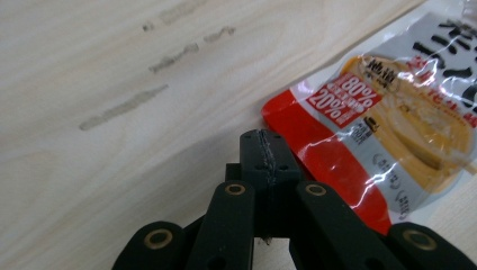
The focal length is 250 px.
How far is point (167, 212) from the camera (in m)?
0.117
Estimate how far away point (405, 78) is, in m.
0.134
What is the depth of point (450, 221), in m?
0.125
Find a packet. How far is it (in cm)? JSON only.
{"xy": [376, 126], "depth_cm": 12.6}
